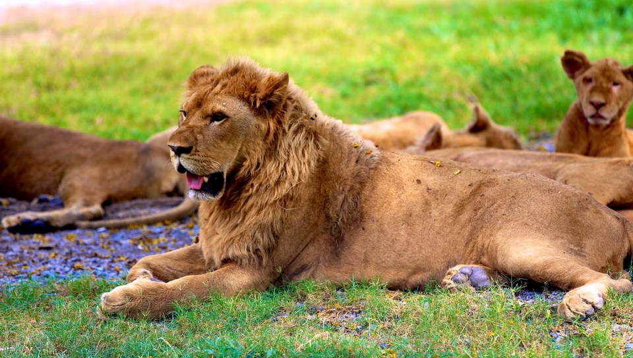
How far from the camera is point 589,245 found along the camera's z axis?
8.84 m

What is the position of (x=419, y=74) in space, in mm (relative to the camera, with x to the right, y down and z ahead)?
(1600, -1641, 25219)

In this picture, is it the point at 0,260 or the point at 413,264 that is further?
the point at 0,260

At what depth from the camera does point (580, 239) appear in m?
8.85

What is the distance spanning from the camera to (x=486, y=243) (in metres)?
9.08

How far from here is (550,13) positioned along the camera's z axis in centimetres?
3012

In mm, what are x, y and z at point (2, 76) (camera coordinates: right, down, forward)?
(-4863, -1590, 25062)

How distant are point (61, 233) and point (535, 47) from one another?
13.0 metres

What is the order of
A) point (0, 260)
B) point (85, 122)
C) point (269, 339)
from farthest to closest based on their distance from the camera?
point (85, 122), point (0, 260), point (269, 339)

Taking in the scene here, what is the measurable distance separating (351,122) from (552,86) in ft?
9.10

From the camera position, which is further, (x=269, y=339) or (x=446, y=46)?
(x=446, y=46)

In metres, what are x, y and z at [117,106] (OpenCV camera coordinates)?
(-2.85, -1.03, 23.12)

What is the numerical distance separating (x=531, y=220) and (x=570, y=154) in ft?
14.2

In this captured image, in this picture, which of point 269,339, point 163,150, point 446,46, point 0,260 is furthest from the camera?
point 446,46

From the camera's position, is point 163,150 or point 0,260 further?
point 163,150

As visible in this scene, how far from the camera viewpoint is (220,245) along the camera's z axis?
9.27 m

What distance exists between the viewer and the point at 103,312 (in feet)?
27.5

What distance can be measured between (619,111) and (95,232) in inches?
181

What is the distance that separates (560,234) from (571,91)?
1287 cm

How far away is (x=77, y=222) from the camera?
14617 mm

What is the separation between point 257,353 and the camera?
23.2 ft

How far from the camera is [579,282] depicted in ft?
26.7

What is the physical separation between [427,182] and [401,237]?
0.46 m
